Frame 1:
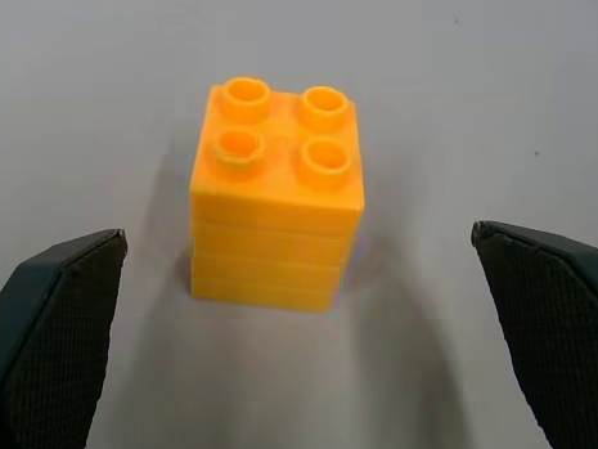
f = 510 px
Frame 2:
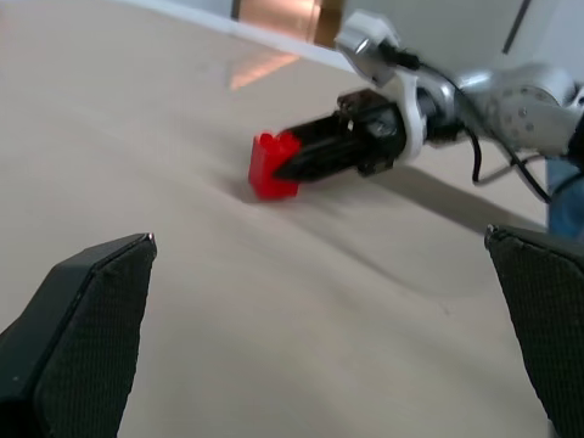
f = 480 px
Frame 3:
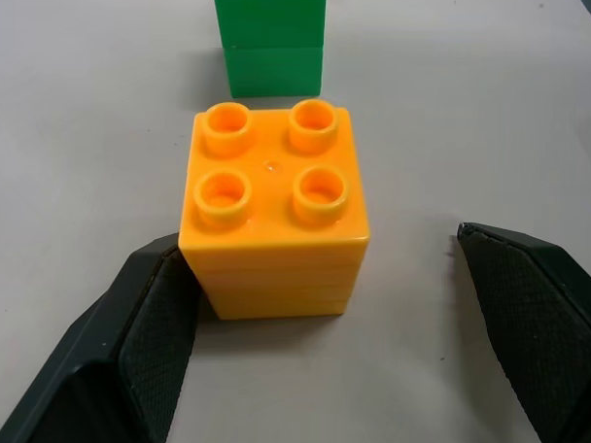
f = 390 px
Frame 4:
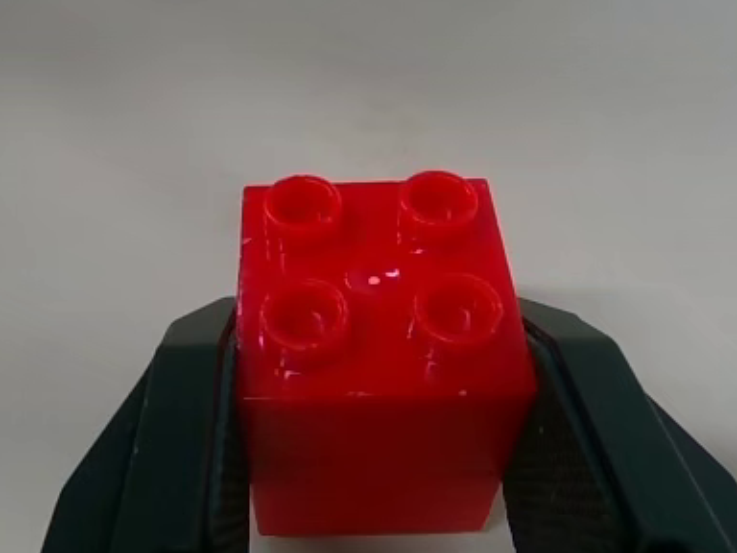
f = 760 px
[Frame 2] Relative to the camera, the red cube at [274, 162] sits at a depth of 13.7 in.
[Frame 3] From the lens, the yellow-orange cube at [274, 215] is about 2.6 in away.
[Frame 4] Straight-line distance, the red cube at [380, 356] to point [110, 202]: 2.7 in.
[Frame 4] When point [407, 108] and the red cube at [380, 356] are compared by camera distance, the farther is point [407, 108].
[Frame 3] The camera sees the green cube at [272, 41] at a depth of 4.3 in.
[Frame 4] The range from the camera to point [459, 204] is 3.4 in.
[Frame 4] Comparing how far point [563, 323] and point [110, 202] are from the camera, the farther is point [110, 202].
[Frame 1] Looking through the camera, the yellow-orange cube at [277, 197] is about 3.6 in away.
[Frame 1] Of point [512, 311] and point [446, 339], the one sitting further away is point [446, 339].
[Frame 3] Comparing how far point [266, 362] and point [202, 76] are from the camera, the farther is point [202, 76].
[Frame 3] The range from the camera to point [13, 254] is 3.7 in.
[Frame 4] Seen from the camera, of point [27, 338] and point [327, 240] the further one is point [27, 338].
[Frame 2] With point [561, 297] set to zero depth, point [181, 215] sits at 10.0 in.
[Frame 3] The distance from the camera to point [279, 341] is 3.3 in.
